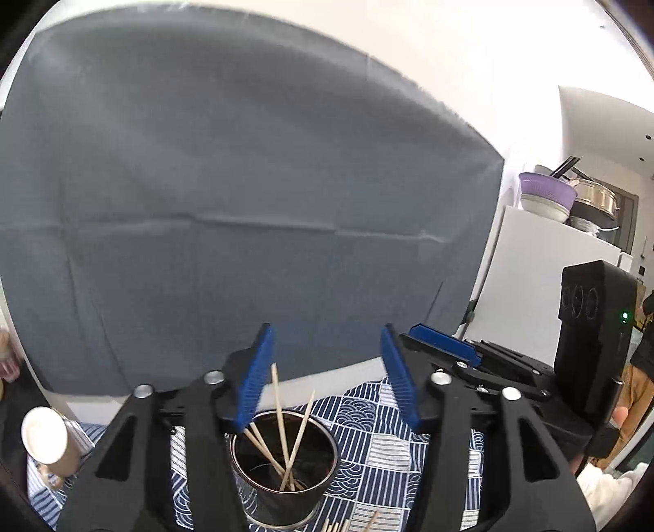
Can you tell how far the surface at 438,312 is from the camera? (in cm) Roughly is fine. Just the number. 66
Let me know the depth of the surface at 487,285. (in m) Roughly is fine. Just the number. 0.75
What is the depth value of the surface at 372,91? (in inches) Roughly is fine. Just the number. 13
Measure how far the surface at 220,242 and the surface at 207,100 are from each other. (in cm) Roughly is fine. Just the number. 19
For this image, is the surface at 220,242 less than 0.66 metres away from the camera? Yes
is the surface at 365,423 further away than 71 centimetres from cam No
